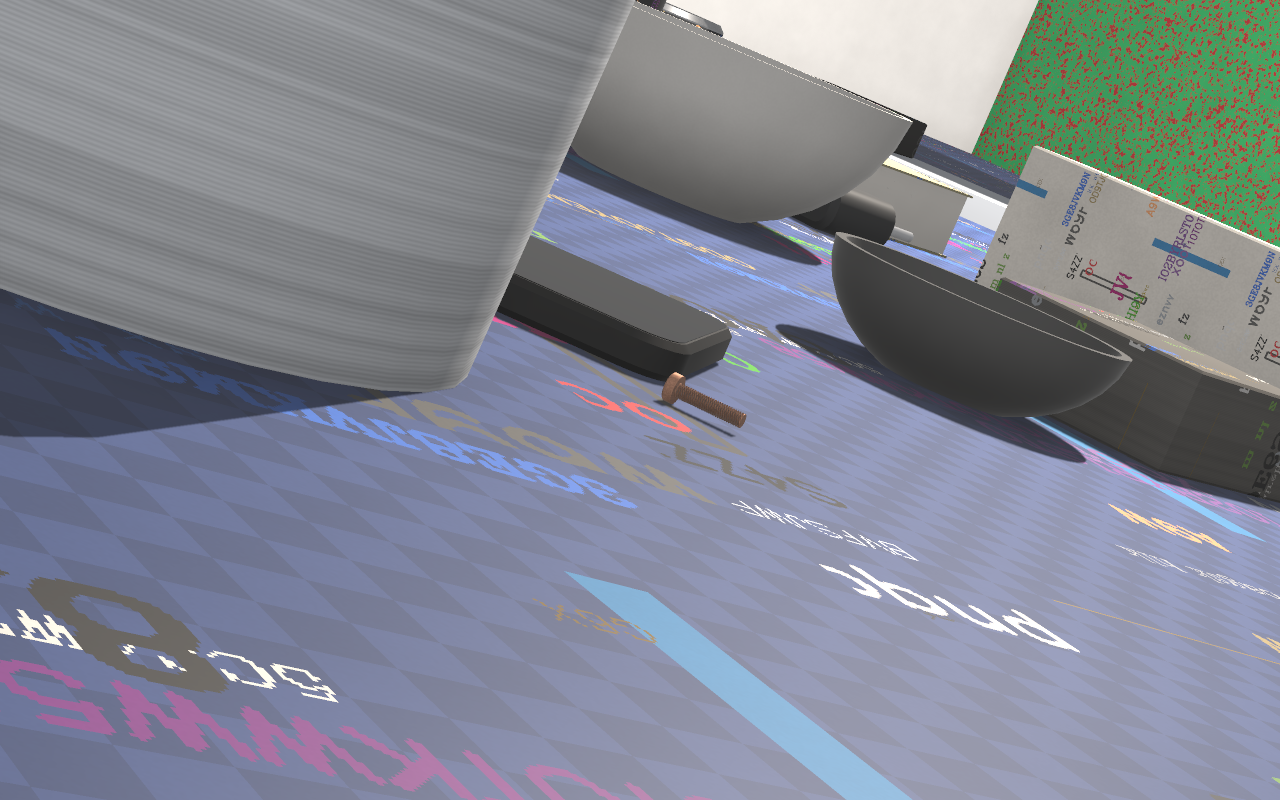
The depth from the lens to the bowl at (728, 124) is 0.943 meters.
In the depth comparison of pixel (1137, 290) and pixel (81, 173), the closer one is pixel (81, 173).
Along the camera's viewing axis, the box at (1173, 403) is 0.763 meters out.
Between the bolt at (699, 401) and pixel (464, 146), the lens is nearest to pixel (464, 146).
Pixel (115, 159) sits 0.372 meters from the camera.
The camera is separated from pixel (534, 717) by 0.280 meters.
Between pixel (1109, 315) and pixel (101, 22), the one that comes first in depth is pixel (101, 22).
